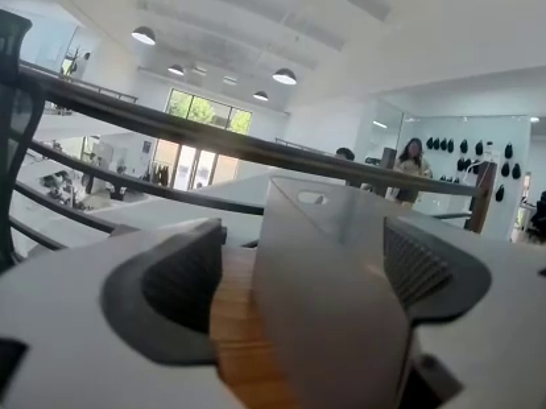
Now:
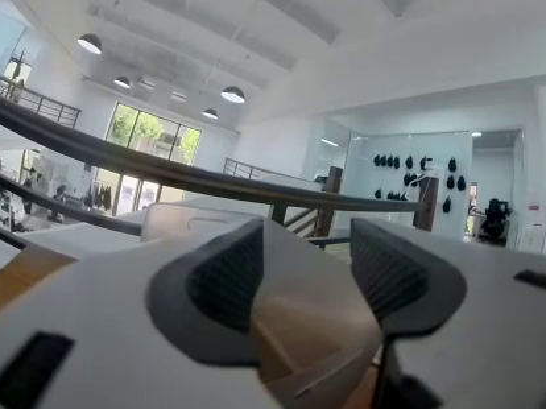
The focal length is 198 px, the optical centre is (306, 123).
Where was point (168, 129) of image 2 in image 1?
[219, 112]
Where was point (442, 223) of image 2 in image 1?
[495, 212]
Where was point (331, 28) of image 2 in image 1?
[382, 5]
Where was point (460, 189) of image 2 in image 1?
[515, 177]
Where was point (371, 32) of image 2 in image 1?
[425, 8]
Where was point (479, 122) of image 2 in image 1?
[536, 106]
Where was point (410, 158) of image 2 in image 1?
[465, 142]
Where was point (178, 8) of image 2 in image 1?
out of view
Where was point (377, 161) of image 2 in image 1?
[430, 144]
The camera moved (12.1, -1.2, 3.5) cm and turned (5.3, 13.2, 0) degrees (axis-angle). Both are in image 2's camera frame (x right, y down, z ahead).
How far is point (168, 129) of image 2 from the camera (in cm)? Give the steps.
In image 1: (219, 112)
Lens distortion: too large to triangulate
Depth ≈ 579.2 cm
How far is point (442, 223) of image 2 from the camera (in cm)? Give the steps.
In image 1: (495, 212)
Lens distortion: too large to triangulate
Depth ≈ 295.2 cm
